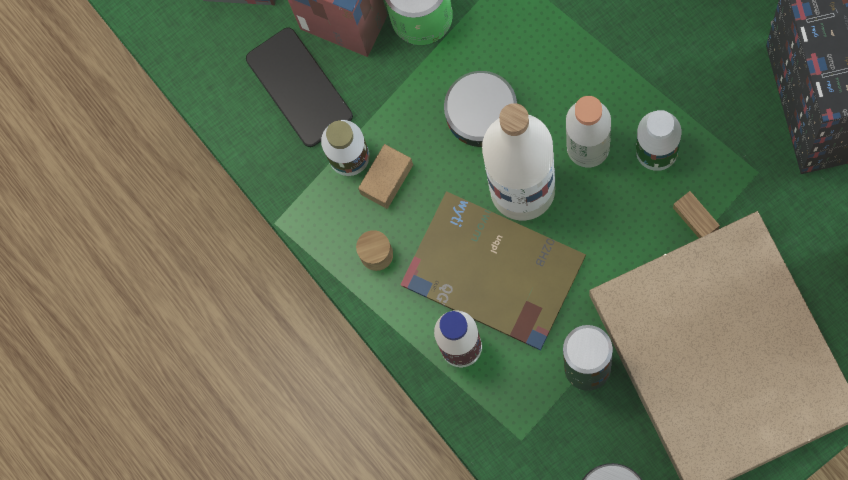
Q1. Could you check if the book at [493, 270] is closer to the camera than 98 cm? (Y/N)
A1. N

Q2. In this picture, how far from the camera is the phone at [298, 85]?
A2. 240 cm

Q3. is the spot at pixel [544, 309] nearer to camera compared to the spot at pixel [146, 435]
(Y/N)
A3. Y

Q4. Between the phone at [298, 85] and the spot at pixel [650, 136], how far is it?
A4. 43 cm

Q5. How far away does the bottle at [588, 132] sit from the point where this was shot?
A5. 223 cm

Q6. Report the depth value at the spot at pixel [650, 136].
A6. 226 cm

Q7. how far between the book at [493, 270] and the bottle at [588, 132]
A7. 21 cm

